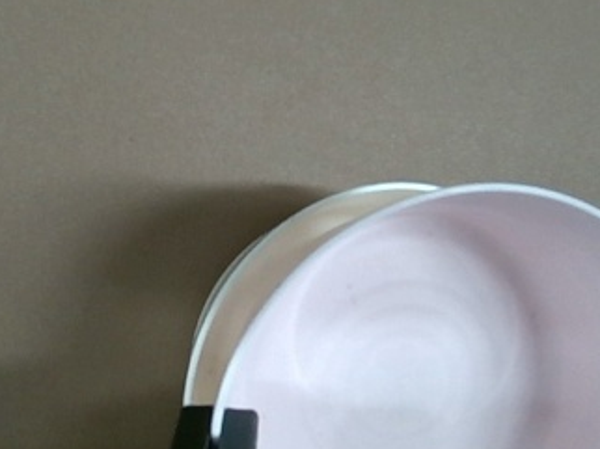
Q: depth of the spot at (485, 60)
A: 25.0 cm
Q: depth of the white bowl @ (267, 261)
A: 19.6 cm
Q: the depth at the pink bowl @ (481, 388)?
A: 19.9 cm
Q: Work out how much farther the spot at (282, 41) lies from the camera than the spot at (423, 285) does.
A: 3.2 cm
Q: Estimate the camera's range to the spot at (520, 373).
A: 19.7 cm
